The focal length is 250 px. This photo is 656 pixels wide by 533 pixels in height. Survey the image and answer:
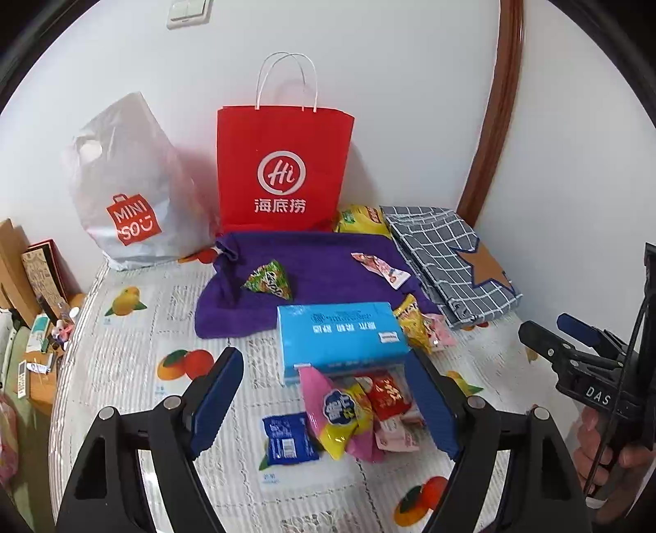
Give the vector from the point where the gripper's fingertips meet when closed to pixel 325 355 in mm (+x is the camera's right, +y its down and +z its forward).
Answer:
(2, 44, 142)

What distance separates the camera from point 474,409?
2.55 inches

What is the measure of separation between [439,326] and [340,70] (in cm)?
53.6

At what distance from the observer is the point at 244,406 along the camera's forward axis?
10.37 inches

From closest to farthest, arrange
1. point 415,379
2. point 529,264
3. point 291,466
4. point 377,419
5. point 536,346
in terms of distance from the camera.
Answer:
point 415,379, point 536,346, point 291,466, point 377,419, point 529,264

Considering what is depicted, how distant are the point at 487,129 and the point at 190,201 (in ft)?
2.584

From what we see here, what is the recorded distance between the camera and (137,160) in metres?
0.260

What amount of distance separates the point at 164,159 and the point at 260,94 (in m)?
0.234

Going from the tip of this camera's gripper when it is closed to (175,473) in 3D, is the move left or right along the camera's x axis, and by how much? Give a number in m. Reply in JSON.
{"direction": "left", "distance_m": 0.037}

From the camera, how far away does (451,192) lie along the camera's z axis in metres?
0.670

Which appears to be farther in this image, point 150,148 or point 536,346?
point 150,148

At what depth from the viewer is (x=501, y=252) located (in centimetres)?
61.0

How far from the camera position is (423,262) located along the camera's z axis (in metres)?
0.451

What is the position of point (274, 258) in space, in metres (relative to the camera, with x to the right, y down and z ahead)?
(-0.093, -0.048, 0.471)

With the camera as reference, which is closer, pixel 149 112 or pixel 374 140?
pixel 149 112

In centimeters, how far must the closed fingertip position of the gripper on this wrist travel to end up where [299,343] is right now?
15.1

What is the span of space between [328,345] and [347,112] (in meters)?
0.484

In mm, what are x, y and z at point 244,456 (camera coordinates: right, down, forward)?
(-85, 185, 215)

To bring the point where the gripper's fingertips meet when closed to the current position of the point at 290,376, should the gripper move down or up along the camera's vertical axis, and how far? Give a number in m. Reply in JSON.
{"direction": "down", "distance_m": 0.072}

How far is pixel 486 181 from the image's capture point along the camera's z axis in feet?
1.974

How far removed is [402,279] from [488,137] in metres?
0.548

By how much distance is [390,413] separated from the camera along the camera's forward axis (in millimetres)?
261

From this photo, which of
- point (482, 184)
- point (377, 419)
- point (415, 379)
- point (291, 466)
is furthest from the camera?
point (482, 184)

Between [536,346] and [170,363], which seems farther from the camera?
[170,363]

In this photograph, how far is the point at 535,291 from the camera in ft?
1.650

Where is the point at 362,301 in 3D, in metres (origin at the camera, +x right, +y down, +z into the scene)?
(0.064, 0.028, 0.416)

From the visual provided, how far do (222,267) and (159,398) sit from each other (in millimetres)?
220
